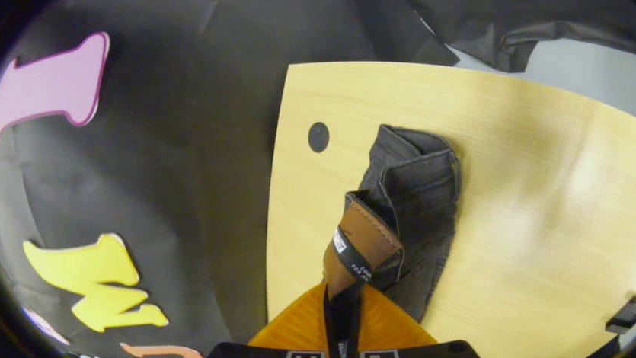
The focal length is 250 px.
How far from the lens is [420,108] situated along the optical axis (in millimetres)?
258

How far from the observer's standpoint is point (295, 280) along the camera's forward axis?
513mm

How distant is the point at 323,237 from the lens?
1.393 feet

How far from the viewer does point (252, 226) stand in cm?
51.3

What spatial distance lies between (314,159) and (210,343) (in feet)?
2.323

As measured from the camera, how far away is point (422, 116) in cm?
25.7

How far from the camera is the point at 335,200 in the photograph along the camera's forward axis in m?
0.390

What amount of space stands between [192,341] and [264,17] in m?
0.912

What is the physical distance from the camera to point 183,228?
1.270 ft

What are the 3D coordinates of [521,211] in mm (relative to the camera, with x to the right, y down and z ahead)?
(199, 36, 178)

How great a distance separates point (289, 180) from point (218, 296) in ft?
1.224

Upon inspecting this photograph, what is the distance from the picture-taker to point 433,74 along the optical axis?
0.771ft

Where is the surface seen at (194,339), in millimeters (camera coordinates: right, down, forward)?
(-373, 518, 496)

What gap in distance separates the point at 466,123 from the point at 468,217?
11.5 centimetres

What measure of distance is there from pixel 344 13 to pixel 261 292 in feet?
2.737

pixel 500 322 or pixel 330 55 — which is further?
pixel 330 55

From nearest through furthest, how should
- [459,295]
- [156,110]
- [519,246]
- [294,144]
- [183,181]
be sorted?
[519,246], [459,295], [156,110], [183,181], [294,144]

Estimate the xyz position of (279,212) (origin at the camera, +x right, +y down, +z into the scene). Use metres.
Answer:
(-0.084, 0.082, 0.526)

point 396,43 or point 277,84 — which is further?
point 396,43

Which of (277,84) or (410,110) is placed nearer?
(410,110)

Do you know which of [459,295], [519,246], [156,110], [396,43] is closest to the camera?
[519,246]

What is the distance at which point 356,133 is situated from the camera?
1.114ft

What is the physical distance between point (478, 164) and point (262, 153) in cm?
37.6
